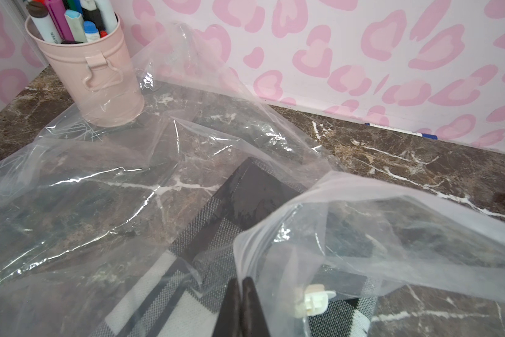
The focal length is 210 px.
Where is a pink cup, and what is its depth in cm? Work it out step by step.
Position in the image: (93, 68)
Edges: (61, 81), (124, 40)
Span in the image = √((124 - 61)² + (81 - 40)²) = 75 px
Actual span ≈ 8.7 cm
Depth = focal length × actual span / span in the image = 210 × 8.7 / 75 = 24.4 cm
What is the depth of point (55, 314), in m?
0.201
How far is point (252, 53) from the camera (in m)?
0.349
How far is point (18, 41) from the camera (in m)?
0.340
